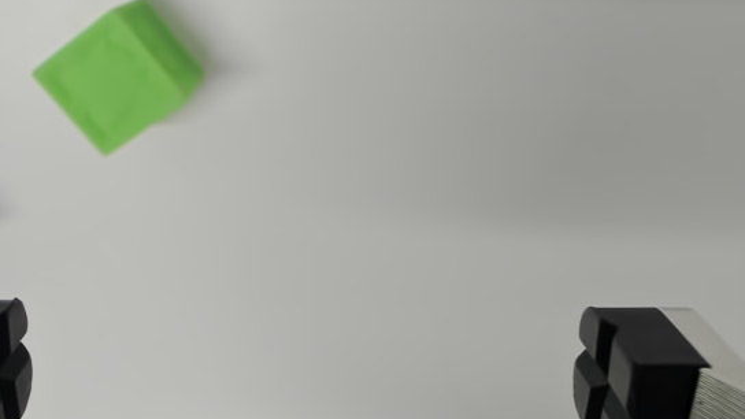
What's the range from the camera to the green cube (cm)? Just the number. 34.4
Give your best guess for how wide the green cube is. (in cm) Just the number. 7.2
